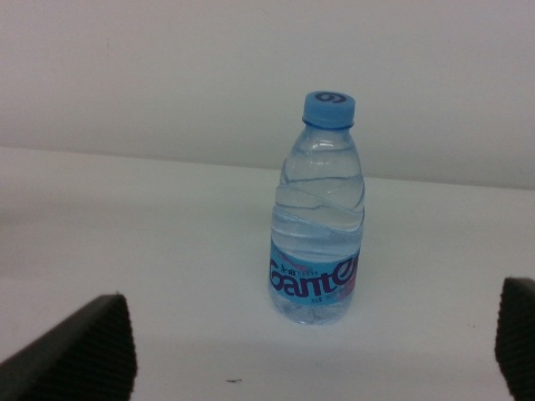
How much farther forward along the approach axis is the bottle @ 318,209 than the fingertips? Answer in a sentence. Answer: Ignoring sideways offset, the bottle @ 318,209 is ahead of the fingertips along the approach axis by 0.207 m.
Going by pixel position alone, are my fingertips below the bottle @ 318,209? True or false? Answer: True.
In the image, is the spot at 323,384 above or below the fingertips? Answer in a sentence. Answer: In the image, the spot at 323,384 is below the fingertips.
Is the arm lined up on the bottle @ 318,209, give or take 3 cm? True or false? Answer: false
